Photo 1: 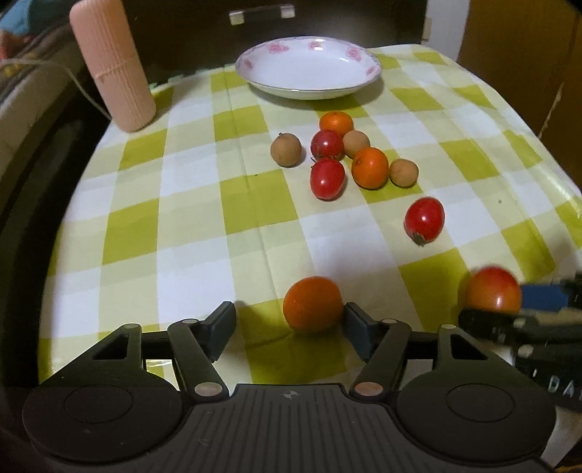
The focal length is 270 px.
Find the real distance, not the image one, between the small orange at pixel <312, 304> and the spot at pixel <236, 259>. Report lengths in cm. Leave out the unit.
7.2
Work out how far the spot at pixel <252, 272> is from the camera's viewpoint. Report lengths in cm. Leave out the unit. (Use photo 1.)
18.5
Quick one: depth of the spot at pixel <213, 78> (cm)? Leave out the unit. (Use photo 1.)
33.3
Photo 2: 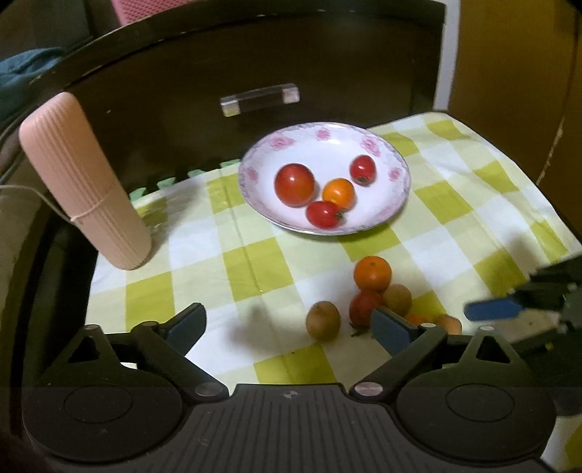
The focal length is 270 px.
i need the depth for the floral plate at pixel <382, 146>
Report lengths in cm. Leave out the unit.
30.3
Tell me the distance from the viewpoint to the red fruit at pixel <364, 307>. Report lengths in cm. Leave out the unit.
20.1
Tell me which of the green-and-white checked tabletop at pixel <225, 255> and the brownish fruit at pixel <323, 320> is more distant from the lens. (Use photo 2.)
green-and-white checked tabletop
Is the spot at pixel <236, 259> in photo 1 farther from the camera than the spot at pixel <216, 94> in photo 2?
no
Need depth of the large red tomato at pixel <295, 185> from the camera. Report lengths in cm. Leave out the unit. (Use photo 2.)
26.2
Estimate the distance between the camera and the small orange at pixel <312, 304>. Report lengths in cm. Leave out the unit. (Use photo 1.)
14.4
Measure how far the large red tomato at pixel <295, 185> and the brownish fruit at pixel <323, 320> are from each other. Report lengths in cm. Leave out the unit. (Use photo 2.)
13.4
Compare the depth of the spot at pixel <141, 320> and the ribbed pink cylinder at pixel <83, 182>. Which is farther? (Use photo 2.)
spot at pixel <141, 320>
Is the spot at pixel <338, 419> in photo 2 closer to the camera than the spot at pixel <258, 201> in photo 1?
yes
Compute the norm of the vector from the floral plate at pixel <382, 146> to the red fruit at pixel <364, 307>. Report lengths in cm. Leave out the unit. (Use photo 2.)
20.5
